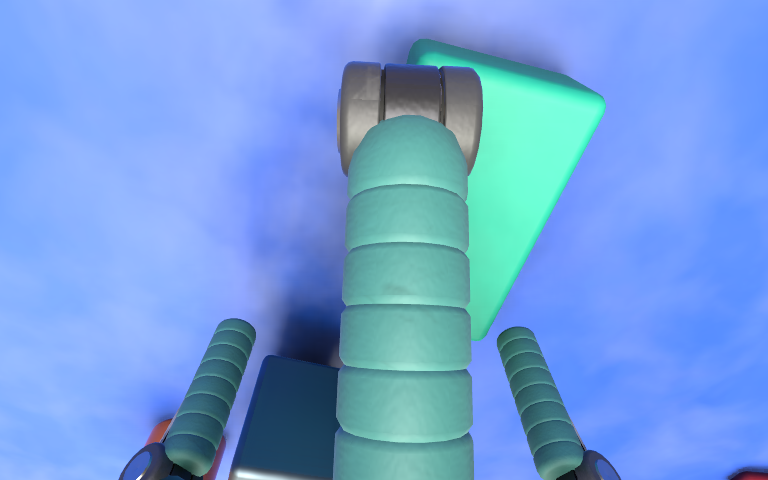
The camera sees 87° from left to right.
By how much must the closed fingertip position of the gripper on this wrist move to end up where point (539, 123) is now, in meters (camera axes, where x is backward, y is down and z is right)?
(0.030, -0.039, 0.040)

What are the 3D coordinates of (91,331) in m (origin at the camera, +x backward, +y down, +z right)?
(-0.180, 0.041, -0.130)

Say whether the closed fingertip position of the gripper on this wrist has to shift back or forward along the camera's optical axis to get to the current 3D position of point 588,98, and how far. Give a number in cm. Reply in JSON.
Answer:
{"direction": "back", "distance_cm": 3.2}

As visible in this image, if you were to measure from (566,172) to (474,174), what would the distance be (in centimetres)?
2.5

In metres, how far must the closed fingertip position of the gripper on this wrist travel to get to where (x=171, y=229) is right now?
0.082

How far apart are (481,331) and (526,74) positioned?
8.5cm

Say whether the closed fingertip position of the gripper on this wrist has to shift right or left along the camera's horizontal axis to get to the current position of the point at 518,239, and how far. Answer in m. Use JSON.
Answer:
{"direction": "right", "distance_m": 0.041}

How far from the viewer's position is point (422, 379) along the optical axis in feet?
0.119

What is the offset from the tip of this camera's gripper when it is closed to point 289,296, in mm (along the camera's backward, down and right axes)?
(-39, 14, -39)

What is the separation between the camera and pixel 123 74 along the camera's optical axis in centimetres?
12.0

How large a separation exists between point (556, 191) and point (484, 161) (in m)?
0.023

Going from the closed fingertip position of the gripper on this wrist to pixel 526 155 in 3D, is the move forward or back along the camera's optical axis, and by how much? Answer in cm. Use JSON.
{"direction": "back", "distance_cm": 2.5}

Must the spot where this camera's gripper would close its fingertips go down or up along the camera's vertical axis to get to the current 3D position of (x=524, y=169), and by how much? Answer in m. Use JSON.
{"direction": "up", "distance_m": 0.029}

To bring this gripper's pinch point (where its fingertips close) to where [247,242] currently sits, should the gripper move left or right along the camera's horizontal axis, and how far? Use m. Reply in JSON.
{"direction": "left", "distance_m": 0.051}

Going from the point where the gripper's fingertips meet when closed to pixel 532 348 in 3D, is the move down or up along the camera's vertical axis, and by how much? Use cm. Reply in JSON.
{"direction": "down", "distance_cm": 2.7}

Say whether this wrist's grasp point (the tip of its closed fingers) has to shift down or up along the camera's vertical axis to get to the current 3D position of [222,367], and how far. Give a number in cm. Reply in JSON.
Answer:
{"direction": "down", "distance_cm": 3.0}

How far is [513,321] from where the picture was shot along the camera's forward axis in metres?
0.179

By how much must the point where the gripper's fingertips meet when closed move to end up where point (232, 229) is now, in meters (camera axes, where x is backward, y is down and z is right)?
(-0.020, -0.014, -0.056)

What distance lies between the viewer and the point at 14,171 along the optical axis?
13.7 cm

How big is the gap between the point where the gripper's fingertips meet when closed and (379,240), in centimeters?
9.1
